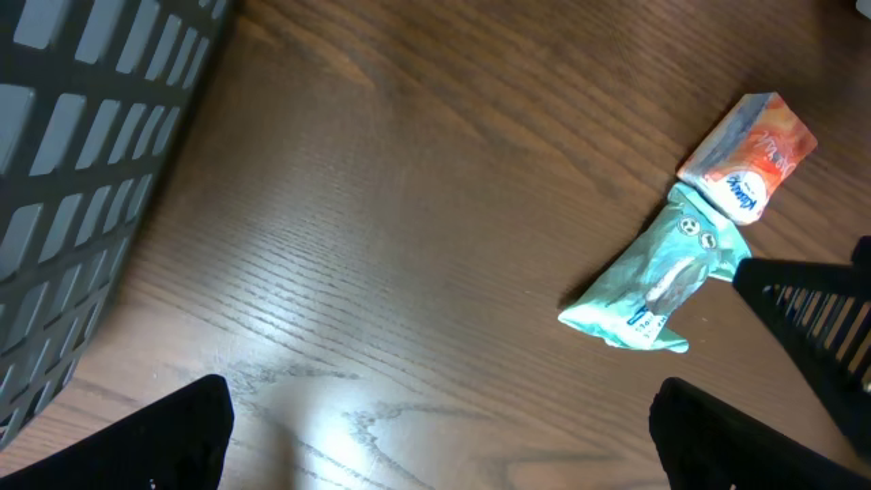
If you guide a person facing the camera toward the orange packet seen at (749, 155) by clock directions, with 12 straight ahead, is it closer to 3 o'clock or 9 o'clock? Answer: 9 o'clock
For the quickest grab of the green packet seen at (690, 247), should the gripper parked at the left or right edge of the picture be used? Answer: Right
